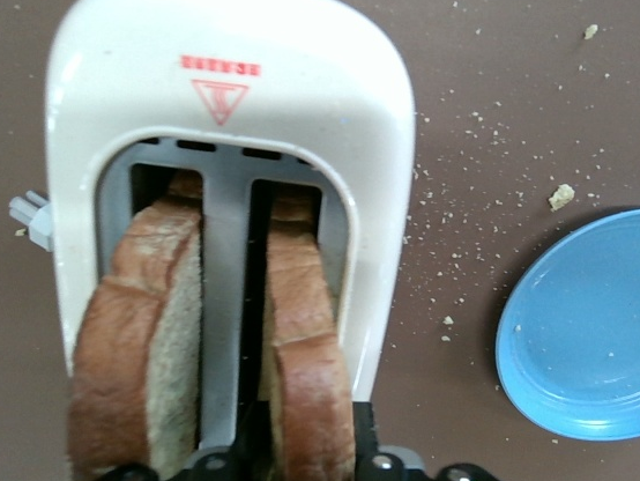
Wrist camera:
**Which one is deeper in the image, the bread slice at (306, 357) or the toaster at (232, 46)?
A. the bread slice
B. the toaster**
B. the toaster

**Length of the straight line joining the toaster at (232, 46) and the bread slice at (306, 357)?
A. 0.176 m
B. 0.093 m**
B. 0.093 m

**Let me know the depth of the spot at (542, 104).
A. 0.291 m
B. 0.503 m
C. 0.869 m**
A. 0.291 m

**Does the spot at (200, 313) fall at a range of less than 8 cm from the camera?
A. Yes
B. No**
B. No

